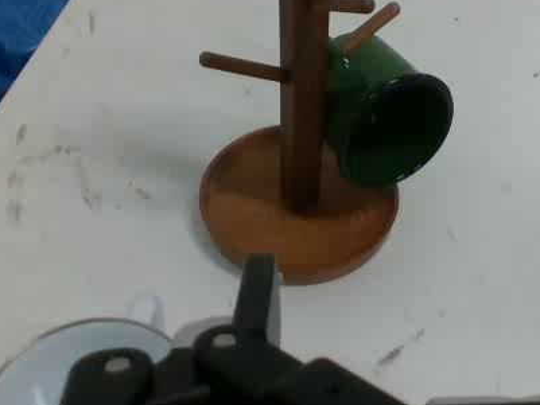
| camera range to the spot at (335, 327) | 20 inches |
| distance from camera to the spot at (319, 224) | 22 inches |
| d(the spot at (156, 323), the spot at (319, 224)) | 5 inches |
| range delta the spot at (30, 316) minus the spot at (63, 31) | -8 inches |
